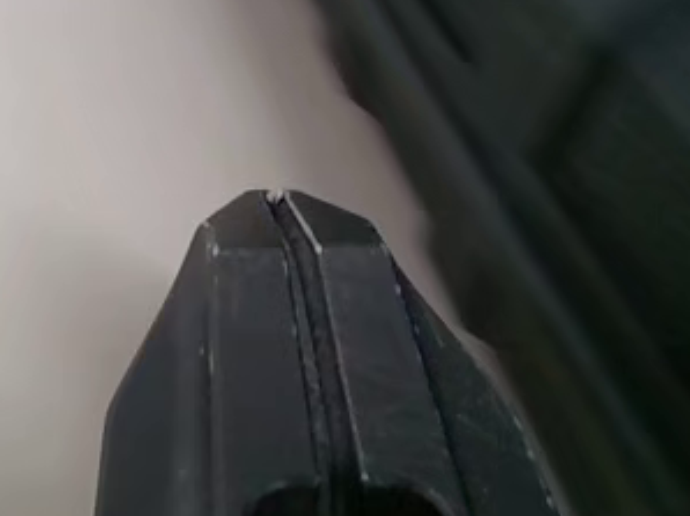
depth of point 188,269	74 millimetres
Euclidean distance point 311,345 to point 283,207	20 millimetres
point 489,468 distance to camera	65 millimetres
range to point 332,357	67 millimetres
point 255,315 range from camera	68 millimetres
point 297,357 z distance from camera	66 millimetres
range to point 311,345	67 millimetres
